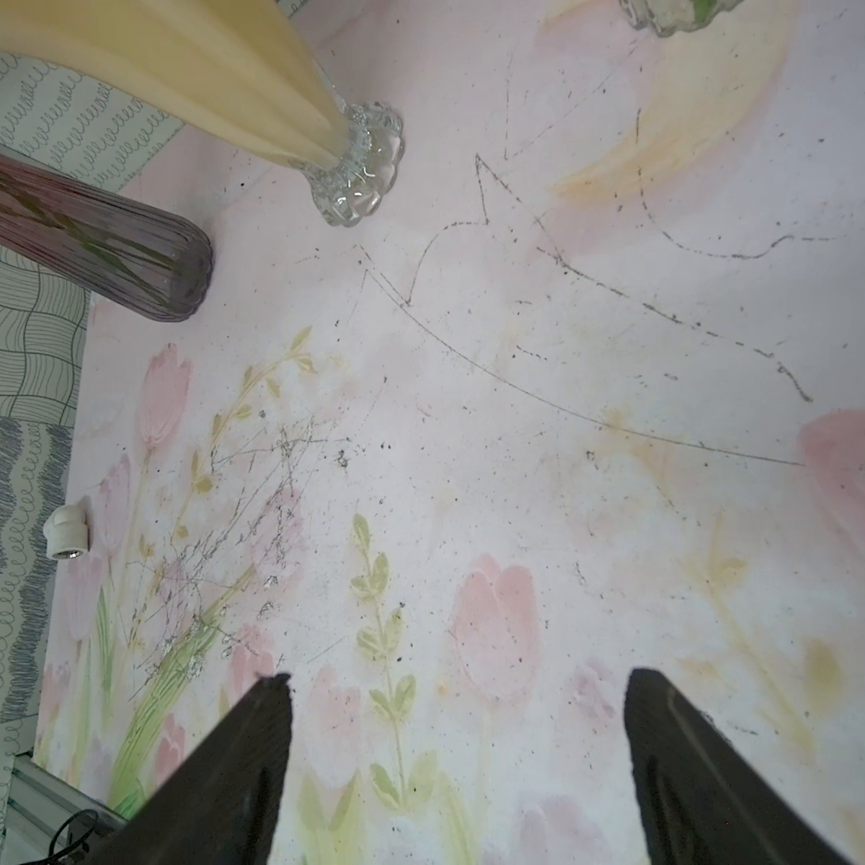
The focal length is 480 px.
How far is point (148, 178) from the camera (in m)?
0.65
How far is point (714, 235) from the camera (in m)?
0.23
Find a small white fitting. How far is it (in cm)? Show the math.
Location: (68, 533)
Opposite edges: (62, 505), (69, 558)
Apparent size = sqrt((69 - 62)^2 + (558 - 505)^2) = 53 px
Actual size ≈ 6.0 cm
Distance from the camera = focal length * actual size / apparent size = 480 * 6.0 / 53 = 54.3 cm
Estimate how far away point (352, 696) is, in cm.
30.6
